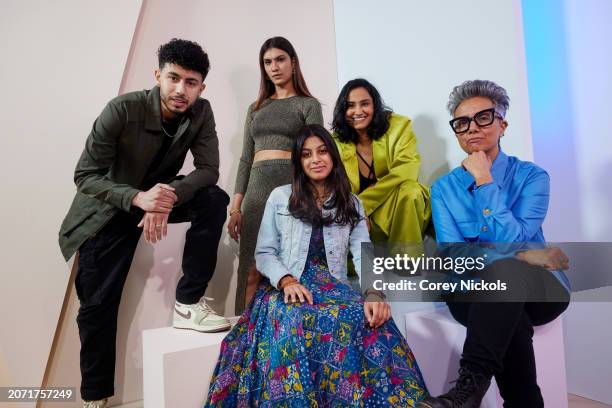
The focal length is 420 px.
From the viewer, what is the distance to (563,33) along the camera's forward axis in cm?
228

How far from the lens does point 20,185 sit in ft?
6.40

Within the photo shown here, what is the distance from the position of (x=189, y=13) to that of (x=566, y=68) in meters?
2.15

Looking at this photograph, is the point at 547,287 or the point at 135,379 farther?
the point at 135,379

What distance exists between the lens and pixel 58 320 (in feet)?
6.61

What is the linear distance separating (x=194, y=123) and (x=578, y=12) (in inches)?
81.0

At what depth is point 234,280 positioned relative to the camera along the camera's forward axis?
2.54 metres

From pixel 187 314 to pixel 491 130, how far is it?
1438mm

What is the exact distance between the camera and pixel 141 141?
1.77m

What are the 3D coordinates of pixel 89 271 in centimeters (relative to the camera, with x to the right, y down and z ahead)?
(-91, 28, 178)

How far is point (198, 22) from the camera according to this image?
2.54 metres

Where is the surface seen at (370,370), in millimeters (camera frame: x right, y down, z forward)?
(208, 537, 1355)

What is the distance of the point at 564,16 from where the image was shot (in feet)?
7.45

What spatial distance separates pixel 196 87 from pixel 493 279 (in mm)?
1398

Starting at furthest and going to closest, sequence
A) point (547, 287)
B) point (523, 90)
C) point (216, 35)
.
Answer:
point (216, 35) > point (523, 90) > point (547, 287)

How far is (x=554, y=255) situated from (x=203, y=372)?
53.4 inches

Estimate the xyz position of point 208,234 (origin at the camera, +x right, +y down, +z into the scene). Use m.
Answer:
(-0.41, 0.13, 1.77)

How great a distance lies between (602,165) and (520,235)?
957mm

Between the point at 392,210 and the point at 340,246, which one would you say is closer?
the point at 340,246

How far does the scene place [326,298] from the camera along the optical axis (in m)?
1.47

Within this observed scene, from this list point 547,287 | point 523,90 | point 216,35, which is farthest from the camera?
point 216,35

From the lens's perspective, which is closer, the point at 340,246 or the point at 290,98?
the point at 340,246

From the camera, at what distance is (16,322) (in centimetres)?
192
